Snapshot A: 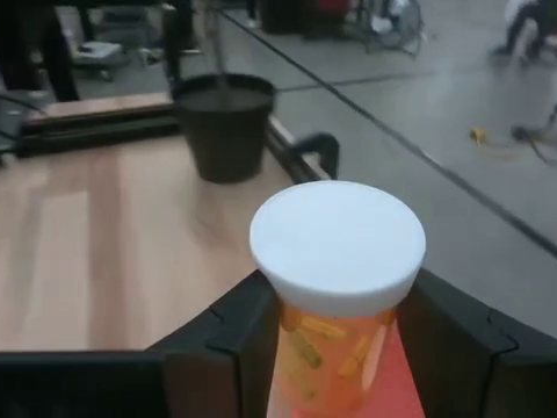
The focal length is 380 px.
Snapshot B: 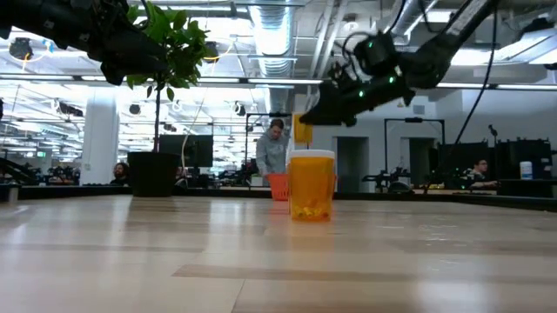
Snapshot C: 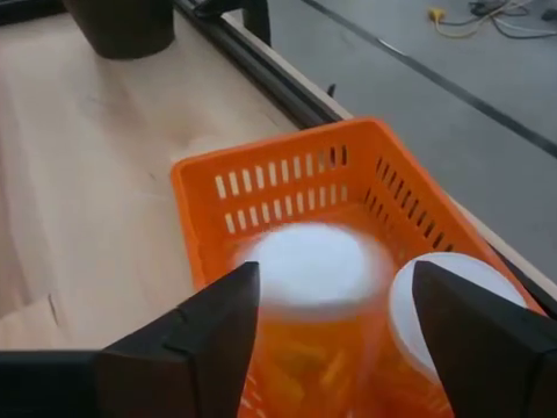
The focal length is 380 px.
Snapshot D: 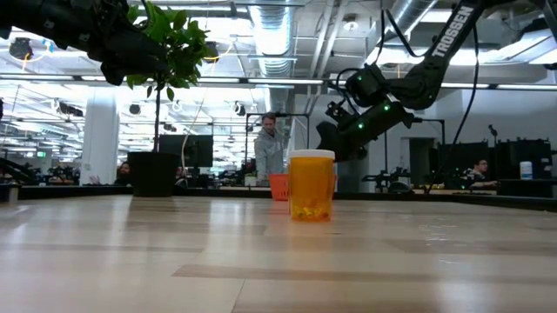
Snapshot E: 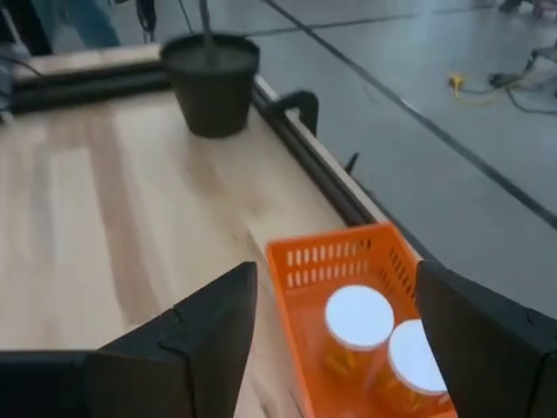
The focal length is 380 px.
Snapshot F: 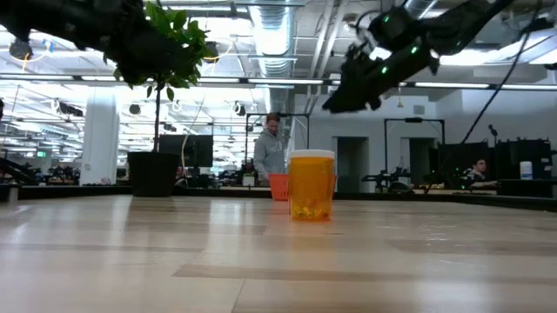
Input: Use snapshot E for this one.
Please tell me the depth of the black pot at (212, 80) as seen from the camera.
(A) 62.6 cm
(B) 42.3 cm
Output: B
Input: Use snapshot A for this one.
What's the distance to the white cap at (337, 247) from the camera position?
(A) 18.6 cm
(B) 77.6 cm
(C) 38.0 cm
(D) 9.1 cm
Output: D
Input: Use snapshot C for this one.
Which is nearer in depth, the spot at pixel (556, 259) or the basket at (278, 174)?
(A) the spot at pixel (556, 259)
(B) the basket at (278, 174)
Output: B
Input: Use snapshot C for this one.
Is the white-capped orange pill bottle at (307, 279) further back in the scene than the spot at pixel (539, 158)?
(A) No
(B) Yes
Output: A
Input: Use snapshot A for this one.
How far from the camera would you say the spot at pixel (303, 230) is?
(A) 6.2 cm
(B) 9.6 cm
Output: B
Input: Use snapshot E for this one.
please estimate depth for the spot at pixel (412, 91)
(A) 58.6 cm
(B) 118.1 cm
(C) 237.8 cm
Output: C
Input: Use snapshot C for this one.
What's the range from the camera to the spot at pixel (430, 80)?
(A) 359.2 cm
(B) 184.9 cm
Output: B
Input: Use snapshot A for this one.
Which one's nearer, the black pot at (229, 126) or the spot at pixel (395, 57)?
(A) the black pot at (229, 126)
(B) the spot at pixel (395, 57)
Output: A
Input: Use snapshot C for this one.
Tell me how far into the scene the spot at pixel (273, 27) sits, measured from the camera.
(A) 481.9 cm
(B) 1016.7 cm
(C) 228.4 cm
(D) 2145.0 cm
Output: C
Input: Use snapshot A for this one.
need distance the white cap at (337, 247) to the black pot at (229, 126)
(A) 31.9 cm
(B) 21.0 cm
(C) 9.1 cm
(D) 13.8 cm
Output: A
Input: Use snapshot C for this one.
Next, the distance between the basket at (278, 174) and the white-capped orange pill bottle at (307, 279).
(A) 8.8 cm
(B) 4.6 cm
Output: A
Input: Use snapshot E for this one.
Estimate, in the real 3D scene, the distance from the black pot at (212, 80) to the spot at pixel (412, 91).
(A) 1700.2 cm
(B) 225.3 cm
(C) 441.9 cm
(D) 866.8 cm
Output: B
